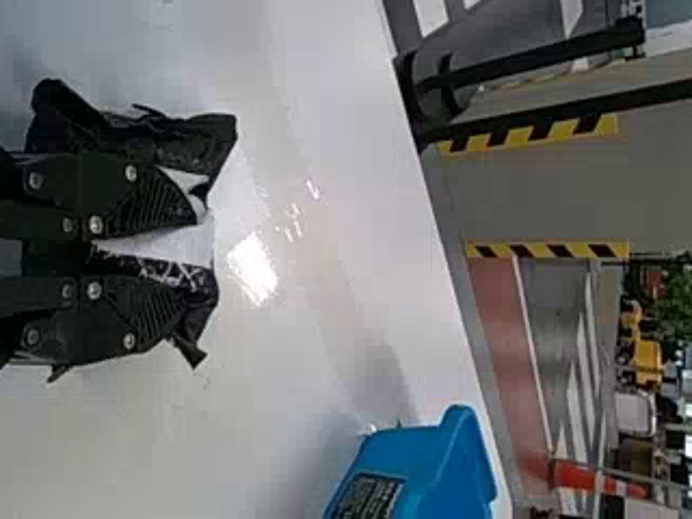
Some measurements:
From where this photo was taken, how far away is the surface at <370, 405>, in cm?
37.4 cm
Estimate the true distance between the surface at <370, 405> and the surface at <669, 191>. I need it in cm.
216.7 cm
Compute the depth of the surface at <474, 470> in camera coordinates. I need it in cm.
36.2 cm
